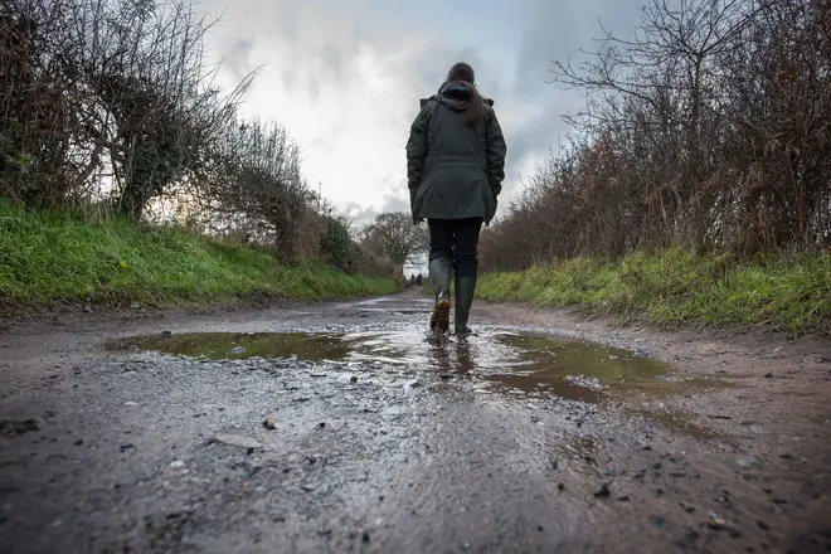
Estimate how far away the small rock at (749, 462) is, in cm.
106.1
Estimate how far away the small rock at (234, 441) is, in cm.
116.4
